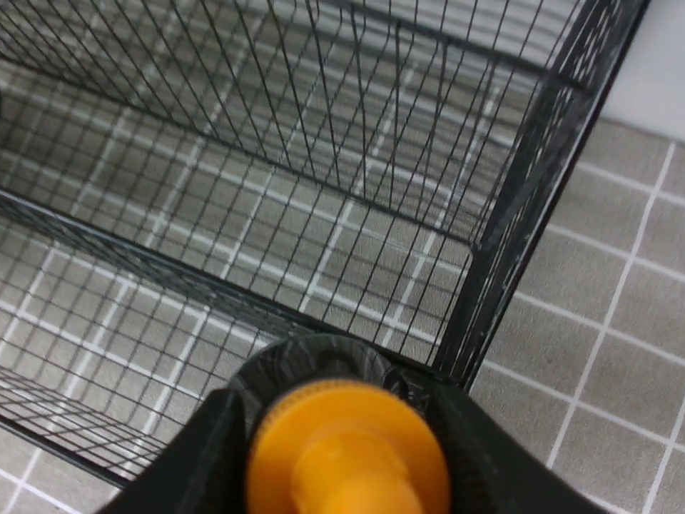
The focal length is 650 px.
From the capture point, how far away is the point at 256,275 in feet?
1.187

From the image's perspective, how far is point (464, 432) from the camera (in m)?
0.096

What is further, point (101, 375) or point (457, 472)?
point (101, 375)

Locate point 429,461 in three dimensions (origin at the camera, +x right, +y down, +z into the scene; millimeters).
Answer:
(13, 30, 94)

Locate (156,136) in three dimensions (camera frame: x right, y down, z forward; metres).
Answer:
(-0.112, -0.072, 0.386)

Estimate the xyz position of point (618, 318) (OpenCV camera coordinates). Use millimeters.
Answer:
(142, 32, 343)

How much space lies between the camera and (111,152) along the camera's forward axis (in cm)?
38.6

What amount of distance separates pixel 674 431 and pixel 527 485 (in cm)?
28.9

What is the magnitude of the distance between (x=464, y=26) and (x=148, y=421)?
265 mm

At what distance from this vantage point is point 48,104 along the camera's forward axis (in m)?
0.399

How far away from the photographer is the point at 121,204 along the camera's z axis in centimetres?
37.8

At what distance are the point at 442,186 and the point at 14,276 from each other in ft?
0.833

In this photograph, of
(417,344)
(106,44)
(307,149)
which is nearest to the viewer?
(417,344)

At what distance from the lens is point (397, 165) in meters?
0.373

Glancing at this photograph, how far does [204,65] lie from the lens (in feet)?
1.293

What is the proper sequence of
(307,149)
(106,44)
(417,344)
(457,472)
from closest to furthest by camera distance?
(457,472)
(417,344)
(307,149)
(106,44)

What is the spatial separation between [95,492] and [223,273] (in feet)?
0.442

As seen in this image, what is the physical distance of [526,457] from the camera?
9.1 centimetres

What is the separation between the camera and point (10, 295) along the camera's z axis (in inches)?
14.60

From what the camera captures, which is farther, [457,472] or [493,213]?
[493,213]

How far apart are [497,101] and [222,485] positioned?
12.78 inches

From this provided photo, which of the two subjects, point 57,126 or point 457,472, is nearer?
point 457,472

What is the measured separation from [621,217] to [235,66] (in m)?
0.237
